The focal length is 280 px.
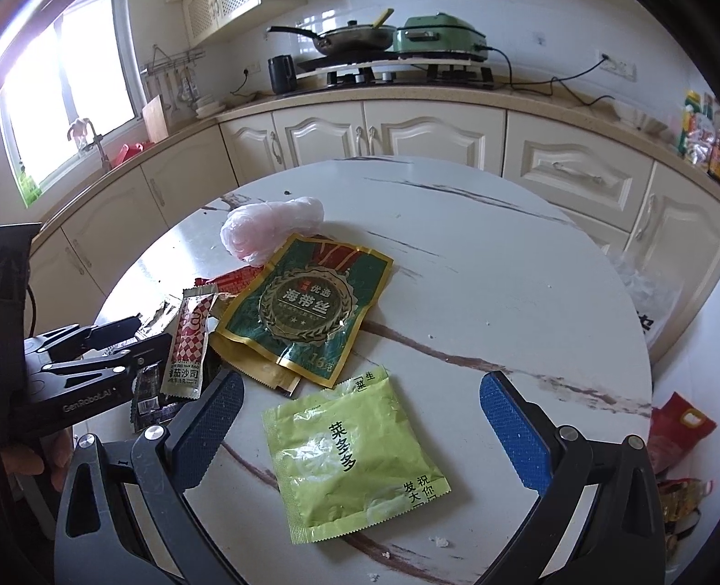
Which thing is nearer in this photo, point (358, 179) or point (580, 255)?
point (580, 255)

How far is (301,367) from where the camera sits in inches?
6.59

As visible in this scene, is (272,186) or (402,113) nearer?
(272,186)

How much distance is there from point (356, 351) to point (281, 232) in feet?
0.38

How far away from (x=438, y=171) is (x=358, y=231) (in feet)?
0.58

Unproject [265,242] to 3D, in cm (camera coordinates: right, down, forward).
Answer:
(-7.5, -4.0, 21.6)

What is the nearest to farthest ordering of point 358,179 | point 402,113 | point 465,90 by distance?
point 358,179, point 465,90, point 402,113

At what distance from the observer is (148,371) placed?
168 millimetres

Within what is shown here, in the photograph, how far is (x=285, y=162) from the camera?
1.05 m

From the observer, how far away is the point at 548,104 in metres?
0.44

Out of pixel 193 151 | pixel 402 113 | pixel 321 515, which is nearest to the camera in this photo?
pixel 321 515

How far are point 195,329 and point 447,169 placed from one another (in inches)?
14.30

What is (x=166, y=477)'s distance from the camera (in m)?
0.05

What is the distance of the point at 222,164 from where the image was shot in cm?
119.5

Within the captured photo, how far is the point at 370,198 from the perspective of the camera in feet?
1.05

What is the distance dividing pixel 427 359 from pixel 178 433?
14.0cm

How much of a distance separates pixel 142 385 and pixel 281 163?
3.603 ft

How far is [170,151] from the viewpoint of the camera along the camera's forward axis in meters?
0.93

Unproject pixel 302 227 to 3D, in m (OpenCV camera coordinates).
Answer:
(-0.050, -0.056, 0.238)

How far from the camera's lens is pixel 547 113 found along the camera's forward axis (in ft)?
1.48

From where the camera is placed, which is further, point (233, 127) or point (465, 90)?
point (233, 127)

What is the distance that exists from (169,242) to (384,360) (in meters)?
0.35

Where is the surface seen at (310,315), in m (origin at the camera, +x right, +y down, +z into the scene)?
(-0.033, 0.015, 0.190)
